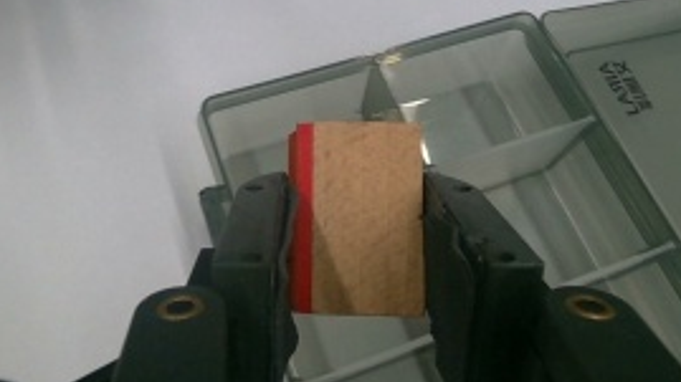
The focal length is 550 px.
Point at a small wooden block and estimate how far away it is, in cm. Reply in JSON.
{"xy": [355, 160], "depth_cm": 8.4}
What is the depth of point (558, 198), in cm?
22.0
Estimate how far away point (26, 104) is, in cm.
23.0
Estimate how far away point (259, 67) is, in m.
0.241
